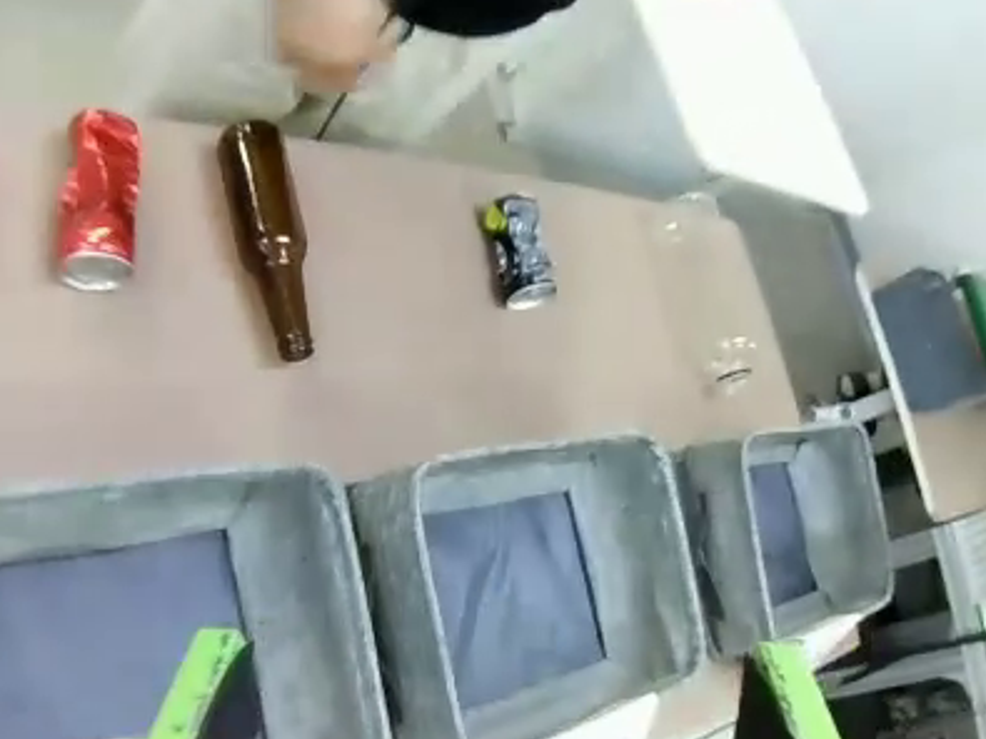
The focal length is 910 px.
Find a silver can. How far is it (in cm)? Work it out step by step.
Position in the image: (512, 248)
Endpoints: (504, 195), (529, 307)
Apparent size = √((529 − 504)² + (307 − 195)²) = 115 px
Physical size ≈ 11.1 cm
Depth = focal length × physical size / apparent size = 910 × 11.1 / 115 = 87.8 cm
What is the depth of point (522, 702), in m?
0.72
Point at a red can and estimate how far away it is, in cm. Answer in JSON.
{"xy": [101, 198], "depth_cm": 57.8}
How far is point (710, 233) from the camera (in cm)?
114.3
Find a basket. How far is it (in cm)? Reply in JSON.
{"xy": [854, 525], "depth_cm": 101.9}
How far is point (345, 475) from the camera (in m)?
0.70
